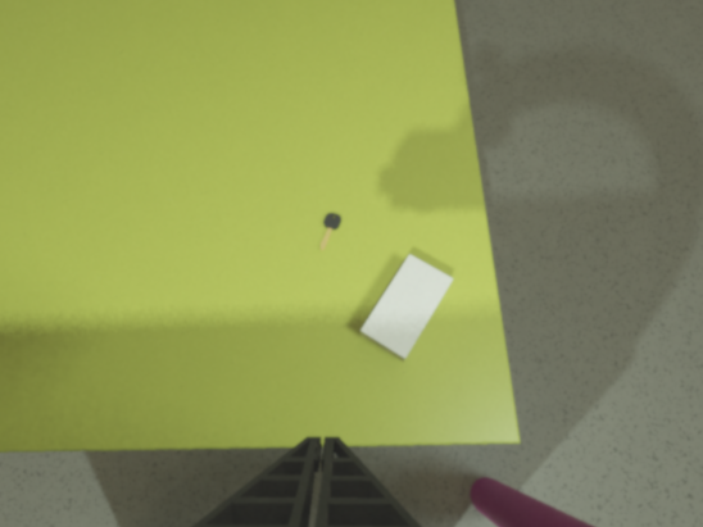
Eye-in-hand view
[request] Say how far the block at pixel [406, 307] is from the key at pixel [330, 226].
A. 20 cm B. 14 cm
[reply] B
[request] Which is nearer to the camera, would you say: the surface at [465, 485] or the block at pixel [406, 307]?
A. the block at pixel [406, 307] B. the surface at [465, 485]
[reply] A
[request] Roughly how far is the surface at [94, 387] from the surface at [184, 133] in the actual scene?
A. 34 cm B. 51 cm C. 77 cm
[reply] A
